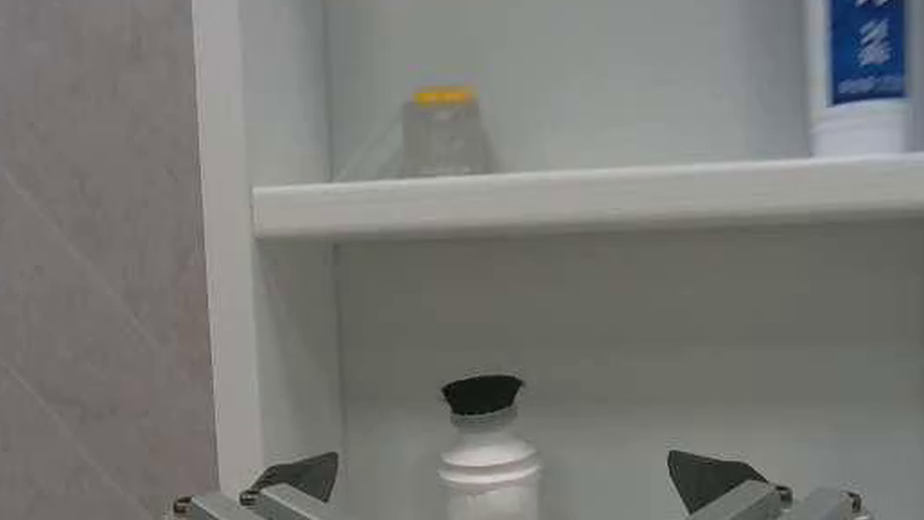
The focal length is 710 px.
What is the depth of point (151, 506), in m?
0.363
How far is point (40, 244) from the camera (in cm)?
36.5
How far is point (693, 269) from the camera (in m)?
0.316
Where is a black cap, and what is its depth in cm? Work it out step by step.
Location: (487, 393)
Endpoints: (447, 402), (519, 387)
Span in the image = sqrt((519 - 447)^2 + (402 - 387)^2) = 74 px
Physical span ≈ 2.8 cm
Depth = focal length * physical span / span in the image = 710 * 2.8 / 74 = 26.9 cm
